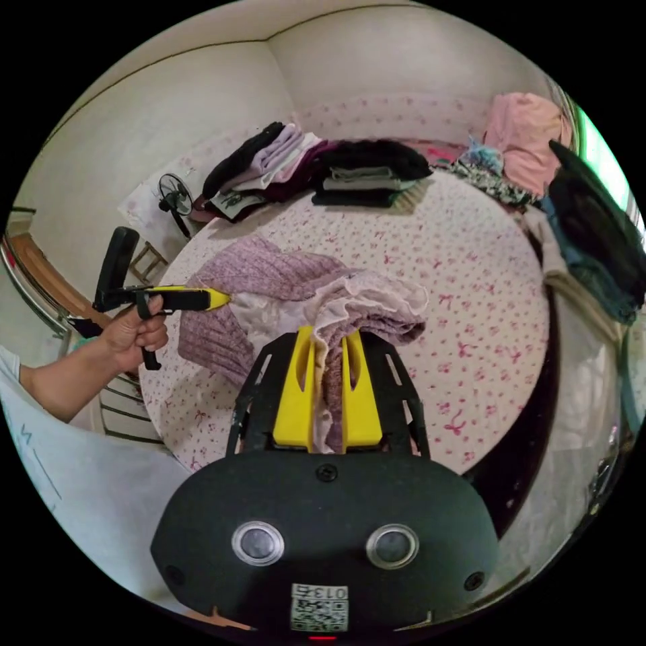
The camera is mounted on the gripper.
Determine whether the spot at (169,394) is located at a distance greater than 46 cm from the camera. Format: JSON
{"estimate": false}

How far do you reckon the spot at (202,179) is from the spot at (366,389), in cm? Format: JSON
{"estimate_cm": 215.7}

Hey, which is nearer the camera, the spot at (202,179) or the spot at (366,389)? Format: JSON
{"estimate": "spot at (366,389)"}

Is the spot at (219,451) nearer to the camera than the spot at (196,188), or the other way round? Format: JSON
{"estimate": "spot at (219,451)"}

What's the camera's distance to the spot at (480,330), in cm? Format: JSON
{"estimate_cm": 21.7}

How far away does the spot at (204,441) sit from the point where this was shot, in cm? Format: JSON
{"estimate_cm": 23.4}

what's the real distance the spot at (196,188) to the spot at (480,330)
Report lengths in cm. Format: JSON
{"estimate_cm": 216.6}

